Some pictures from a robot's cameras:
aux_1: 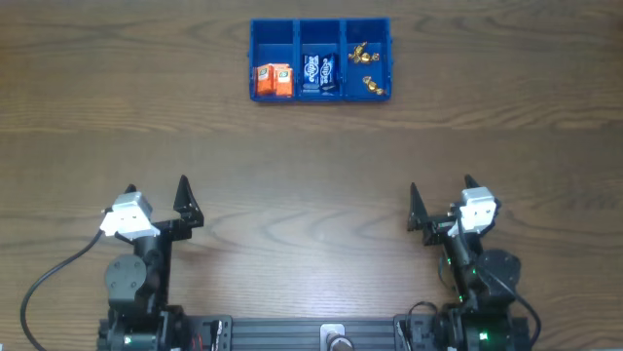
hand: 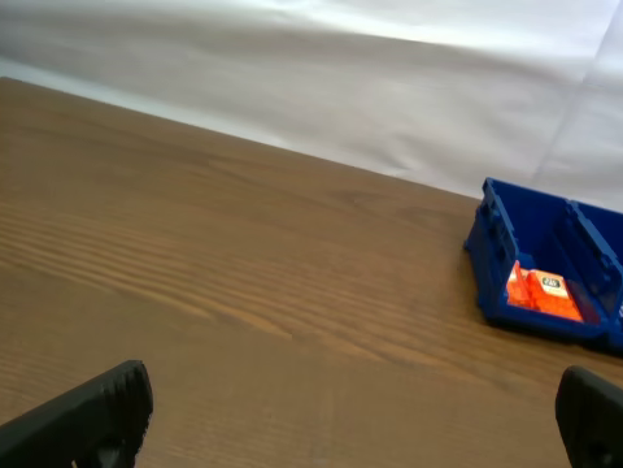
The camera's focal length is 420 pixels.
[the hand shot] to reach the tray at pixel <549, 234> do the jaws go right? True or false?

True

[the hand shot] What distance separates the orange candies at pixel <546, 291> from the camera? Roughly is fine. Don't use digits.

Fifteen inches

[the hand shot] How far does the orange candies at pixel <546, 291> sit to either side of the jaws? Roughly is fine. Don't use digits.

Seven inches to the right

